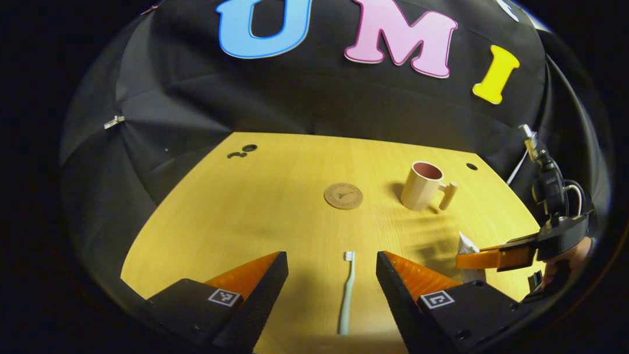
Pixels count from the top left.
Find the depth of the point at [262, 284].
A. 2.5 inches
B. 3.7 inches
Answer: B
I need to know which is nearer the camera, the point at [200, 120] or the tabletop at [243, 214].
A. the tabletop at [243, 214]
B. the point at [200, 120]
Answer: A
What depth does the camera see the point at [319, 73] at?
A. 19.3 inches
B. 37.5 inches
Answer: A
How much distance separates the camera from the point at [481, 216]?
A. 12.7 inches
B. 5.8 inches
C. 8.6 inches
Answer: A
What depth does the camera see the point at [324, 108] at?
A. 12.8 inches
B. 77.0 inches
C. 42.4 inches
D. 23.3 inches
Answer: D
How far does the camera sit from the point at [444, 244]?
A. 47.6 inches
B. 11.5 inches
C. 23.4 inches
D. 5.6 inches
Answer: B
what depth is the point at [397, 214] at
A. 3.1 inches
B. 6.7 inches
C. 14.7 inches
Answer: C
